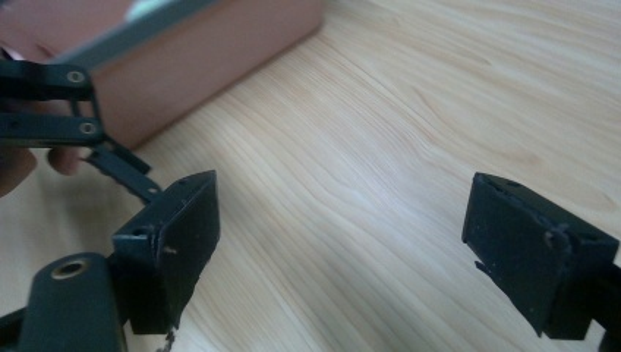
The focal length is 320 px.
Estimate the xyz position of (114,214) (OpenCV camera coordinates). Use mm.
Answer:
(-143, 29, 231)

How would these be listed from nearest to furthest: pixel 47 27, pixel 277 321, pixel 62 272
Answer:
pixel 62 272 < pixel 277 321 < pixel 47 27

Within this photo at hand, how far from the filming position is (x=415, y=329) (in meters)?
0.157

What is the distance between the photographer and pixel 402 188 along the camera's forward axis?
20.1 cm

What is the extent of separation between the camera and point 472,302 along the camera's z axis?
159 mm

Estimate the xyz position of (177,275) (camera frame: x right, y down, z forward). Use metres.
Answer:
(-0.030, 0.022, 0.072)

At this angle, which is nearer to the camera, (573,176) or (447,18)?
(573,176)

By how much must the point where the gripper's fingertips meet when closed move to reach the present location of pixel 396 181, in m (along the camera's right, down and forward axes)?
(0.047, -0.003, 0.093)

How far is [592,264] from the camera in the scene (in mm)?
61

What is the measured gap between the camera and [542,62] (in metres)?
0.239

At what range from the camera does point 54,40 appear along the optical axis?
0.325 m

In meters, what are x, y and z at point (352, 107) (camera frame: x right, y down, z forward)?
(0.033, -0.053, 0.247)

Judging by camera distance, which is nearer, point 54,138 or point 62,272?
point 62,272

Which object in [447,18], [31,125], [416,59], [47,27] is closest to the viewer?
[31,125]

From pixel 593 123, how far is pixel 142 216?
10.19 inches

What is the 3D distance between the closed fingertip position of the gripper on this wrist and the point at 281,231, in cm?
9.6

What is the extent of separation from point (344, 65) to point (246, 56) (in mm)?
86

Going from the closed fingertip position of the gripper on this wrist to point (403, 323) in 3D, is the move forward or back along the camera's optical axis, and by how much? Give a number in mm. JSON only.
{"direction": "forward", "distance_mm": 47}

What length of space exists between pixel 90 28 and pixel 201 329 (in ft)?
1.117

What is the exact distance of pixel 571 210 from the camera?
0.574 feet

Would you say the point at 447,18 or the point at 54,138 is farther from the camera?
the point at 447,18

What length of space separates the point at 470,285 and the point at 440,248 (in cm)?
2.3

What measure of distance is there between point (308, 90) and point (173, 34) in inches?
4.26

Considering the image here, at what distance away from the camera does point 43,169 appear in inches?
10.70

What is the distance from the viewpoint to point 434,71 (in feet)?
0.834

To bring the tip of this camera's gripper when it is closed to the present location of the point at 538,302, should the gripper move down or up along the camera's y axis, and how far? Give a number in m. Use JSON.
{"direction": "down", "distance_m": 0.022}
